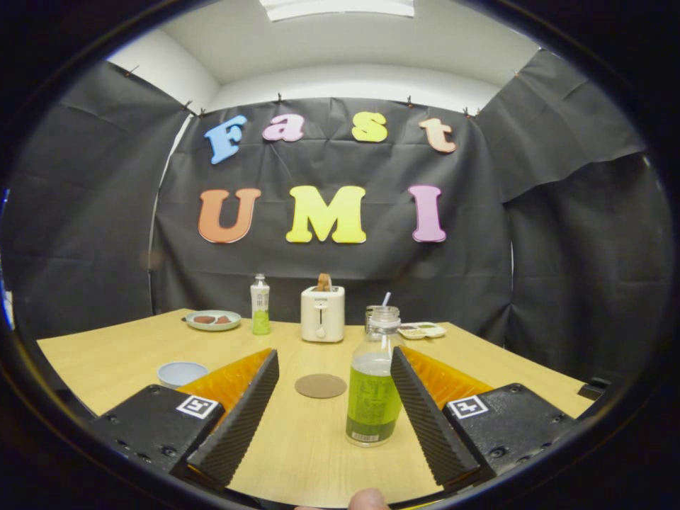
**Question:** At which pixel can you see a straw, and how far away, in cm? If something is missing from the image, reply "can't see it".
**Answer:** (387, 299), 74.2 cm

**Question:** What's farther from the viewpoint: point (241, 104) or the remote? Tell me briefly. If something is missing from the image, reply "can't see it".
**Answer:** can't see it

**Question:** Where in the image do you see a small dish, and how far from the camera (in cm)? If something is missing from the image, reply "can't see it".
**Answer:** (421, 331), 67.5 cm

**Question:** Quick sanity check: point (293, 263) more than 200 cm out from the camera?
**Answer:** no

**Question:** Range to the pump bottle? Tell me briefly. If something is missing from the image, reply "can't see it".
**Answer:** can't see it

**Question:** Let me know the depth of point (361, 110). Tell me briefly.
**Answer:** Depth: 104.0 cm.

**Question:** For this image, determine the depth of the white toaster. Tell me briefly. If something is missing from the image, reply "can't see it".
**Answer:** It's about 61.5 cm away.

